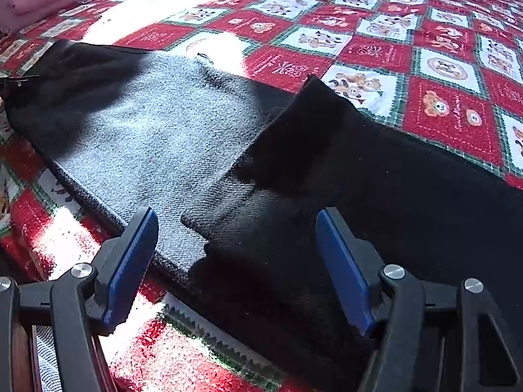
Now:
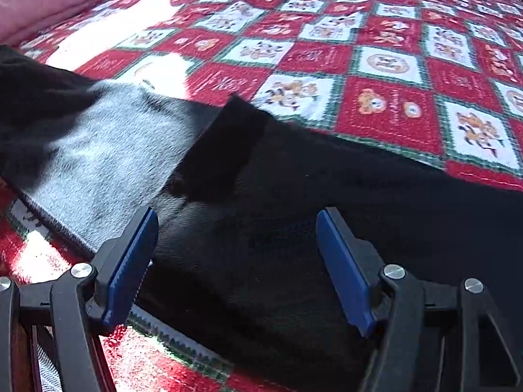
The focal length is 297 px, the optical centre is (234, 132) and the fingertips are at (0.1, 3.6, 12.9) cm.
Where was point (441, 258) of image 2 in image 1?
[494, 269]
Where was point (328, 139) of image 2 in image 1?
[401, 136]
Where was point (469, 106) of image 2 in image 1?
out of view
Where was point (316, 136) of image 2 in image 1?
[391, 131]
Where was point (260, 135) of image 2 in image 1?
[340, 124]
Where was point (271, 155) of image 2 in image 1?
[349, 146]
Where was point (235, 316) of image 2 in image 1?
[298, 321]
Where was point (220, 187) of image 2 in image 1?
[293, 176]
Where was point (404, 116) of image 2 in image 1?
[467, 123]
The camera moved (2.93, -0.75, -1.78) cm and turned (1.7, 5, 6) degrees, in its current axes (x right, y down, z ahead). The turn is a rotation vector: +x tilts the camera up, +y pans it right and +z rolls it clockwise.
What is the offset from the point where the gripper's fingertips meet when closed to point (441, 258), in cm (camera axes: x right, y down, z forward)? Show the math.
Match in image 1: (494, 269)
Lens distortion: too large to triangulate
Estimated depth ~ 11.6 cm
Right of the camera ~ 10.7 cm
Down from the camera ~ 6.5 cm
Offset = (right, down, depth) - fingertips = (10.7, 6.5, 11.6) - (0.1, 3.6, 12.9) = (10.6, 2.9, -1.3) cm
Would the fingertips close on that exact spot? no
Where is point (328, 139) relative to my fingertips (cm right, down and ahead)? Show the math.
Match in image 1: (401, 136)
Lens distortion: too large to triangulate
Estimated depth ~ 19.5 cm
Right of the camera ~ 6.4 cm
Down from the camera ~ 0.5 cm
Offset = (right, down, depth) - fingertips = (6.4, 0.5, 19.5) - (0.1, 3.6, 12.9) = (6.3, -3.1, 6.6) cm
Would the fingertips close on that exact spot? no
